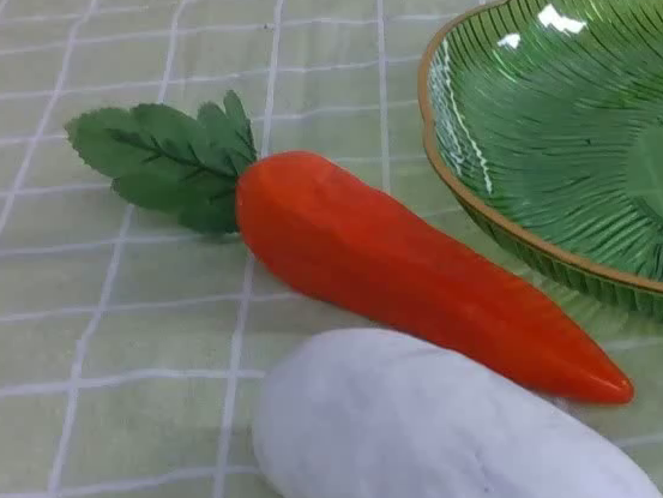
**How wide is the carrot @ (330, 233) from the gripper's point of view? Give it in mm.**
39 millimetres

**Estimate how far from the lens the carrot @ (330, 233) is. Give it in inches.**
12.9 inches

